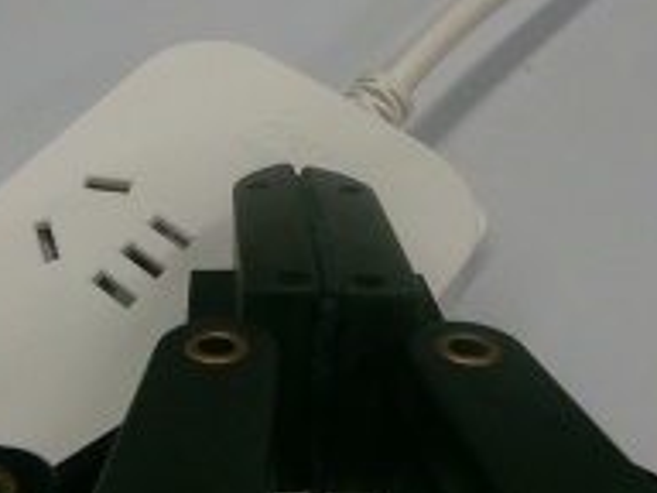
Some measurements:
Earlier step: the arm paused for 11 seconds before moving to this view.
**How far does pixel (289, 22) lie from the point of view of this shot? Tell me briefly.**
7.4 in, roughly.

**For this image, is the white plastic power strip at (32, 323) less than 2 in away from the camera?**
No

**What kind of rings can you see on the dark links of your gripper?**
Brass-coloured metal rings

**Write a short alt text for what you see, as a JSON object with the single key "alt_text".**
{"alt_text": "A black robot gripper above a white power strip on a pale grey surface"}

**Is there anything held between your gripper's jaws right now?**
No, they look closed and empty.

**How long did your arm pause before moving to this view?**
11 seconds

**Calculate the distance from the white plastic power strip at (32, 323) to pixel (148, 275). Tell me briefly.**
0.7 in or so.

